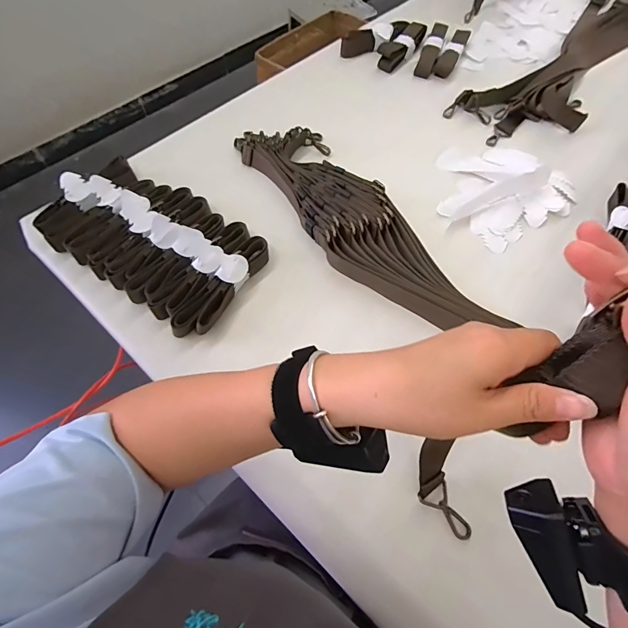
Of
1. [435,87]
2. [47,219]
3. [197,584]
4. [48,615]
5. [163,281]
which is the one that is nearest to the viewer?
[48,615]

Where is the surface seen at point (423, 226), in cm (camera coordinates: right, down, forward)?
(19.0, -15.2, 65.6)

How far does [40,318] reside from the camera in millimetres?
1645

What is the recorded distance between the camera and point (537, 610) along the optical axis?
379mm

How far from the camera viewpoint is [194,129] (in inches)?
32.13

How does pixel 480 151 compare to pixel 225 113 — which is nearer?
pixel 480 151

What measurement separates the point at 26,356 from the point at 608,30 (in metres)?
2.277

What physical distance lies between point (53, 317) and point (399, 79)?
5.431ft

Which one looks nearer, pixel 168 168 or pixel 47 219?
pixel 47 219

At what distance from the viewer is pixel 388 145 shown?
780 millimetres

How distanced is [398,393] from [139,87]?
2.649 meters

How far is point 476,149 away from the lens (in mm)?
767

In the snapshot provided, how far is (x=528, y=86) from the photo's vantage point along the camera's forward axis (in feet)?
2.653

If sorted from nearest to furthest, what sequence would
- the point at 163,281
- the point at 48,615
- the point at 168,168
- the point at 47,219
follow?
the point at 48,615 → the point at 163,281 → the point at 47,219 → the point at 168,168

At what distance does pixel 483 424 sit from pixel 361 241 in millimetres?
436

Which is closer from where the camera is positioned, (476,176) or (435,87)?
(476,176)

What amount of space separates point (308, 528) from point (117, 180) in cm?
62.7

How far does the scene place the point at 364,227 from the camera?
0.613 metres

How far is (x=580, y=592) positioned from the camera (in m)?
0.225

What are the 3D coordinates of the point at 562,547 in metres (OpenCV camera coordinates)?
(0.143, 0.135, 0.219)

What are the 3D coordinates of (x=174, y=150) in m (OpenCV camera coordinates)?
(-0.294, -0.344, 0.797)

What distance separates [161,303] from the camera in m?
0.544

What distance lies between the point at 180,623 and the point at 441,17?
133.2cm
